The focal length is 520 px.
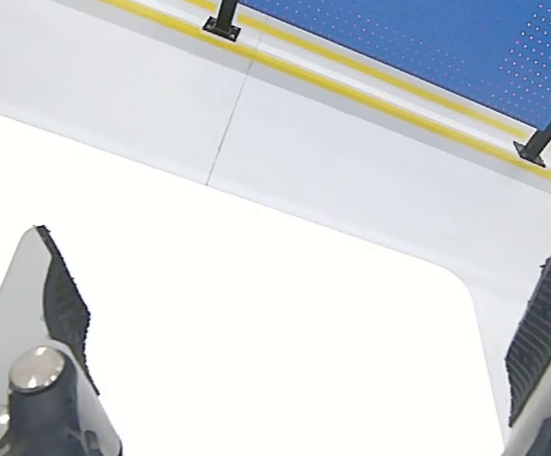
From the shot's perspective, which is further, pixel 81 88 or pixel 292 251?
pixel 81 88

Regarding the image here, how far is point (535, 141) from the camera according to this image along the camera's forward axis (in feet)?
7.17

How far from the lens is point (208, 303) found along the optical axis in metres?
0.37

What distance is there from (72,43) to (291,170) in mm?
782

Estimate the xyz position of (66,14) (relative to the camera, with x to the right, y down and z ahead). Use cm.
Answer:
(-69.2, -68.3, 172.4)

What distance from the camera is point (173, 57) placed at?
1759 millimetres

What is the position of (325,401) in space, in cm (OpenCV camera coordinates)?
(3.2, 11.2, 34.2)

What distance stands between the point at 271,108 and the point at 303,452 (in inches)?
59.82

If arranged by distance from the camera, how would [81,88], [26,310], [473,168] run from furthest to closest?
1. [473,168]
2. [81,88]
3. [26,310]

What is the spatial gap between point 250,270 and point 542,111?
2153 millimetres

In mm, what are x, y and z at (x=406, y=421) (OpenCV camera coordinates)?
(85, 129, 348)

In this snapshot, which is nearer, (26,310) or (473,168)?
(26,310)

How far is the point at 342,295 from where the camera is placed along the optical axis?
40.5cm

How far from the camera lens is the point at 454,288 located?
44.4cm

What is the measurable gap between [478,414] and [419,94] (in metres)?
2.01

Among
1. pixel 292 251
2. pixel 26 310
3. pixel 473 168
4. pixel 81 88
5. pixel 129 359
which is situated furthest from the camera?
pixel 473 168

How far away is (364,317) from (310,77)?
171.4 centimetres

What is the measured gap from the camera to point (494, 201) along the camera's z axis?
181.6 cm

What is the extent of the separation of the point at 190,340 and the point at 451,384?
186 mm

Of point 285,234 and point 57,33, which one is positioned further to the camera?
point 57,33

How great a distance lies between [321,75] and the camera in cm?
200.5

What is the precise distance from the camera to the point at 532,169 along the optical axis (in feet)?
6.96

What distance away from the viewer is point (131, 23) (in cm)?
182.9
